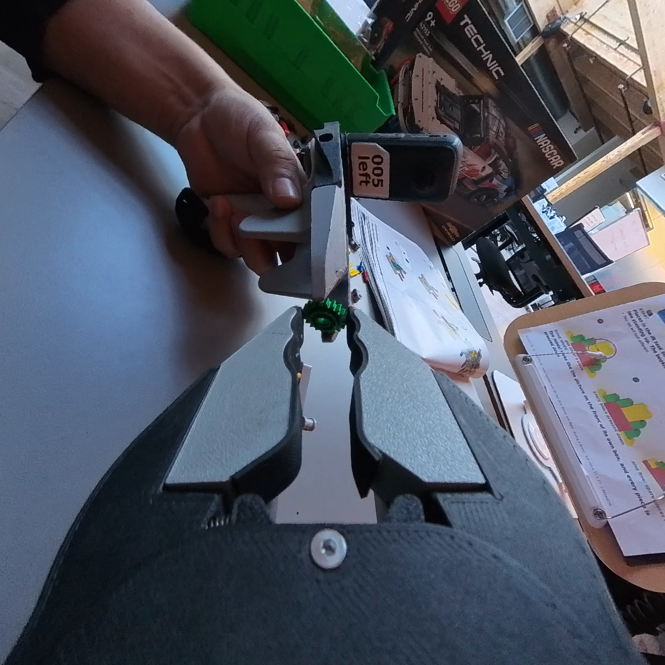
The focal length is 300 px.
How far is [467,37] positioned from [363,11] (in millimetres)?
193

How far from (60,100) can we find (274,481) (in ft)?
0.998

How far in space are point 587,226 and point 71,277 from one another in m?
4.529

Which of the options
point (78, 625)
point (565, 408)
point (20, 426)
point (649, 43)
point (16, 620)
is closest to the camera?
point (78, 625)

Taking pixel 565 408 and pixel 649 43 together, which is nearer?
pixel 565 408

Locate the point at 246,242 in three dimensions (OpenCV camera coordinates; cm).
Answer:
(-6.0, -6.2, 21.1)

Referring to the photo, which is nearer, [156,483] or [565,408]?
[156,483]

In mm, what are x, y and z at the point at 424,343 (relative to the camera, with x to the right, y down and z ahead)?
(112, 14, 375)

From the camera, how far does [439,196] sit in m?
0.238

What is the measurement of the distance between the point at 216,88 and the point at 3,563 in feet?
0.953

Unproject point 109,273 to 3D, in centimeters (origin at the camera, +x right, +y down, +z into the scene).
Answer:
(-13.5, -3.5, 18.2)

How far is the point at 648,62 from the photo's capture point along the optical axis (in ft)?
15.742

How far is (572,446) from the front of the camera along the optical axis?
372 mm

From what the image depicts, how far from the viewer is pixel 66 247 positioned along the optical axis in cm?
17.3

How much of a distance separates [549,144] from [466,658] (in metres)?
0.800

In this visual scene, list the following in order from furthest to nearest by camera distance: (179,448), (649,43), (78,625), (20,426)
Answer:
1. (649,43)
2. (20,426)
3. (179,448)
4. (78,625)

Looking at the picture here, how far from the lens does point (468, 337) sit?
1.459ft

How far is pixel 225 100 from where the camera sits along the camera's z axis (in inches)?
8.41

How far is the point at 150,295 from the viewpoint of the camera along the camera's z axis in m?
0.193

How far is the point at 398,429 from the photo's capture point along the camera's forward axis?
0.076 m

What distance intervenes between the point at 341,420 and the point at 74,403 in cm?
17.5

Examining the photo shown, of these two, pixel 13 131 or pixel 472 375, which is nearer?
pixel 13 131

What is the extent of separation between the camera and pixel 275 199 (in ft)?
0.574
